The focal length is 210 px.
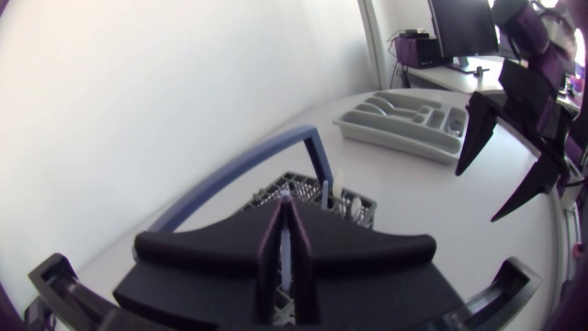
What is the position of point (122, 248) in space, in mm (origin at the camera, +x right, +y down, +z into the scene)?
(-446, 271, 393)

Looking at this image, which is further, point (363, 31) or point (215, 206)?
point (363, 31)

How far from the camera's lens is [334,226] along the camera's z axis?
6.1 cm

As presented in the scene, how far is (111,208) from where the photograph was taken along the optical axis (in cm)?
42.1

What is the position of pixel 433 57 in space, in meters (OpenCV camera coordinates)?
(0.953, -0.596, 0.997)

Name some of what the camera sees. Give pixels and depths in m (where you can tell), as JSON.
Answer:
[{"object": "thin pale utensil handle", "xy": [286, 252]}, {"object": "grey drawer tray", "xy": [403, 124], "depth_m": 0.479}, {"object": "blue handle", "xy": [229, 171], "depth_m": 0.160}]

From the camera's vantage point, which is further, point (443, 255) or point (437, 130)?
point (437, 130)

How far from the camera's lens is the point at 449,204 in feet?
0.916

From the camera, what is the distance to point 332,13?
90.1 centimetres

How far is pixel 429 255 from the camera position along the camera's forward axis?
0.037 meters

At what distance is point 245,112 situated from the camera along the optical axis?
0.691 m

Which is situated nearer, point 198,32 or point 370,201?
point 370,201

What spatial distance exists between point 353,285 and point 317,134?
0.186 m

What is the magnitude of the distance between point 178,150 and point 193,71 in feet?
0.774

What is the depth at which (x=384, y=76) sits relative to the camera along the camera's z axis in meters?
0.851

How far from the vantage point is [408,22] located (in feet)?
4.975

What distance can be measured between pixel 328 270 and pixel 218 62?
65.8 centimetres

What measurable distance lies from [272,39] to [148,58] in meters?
0.448
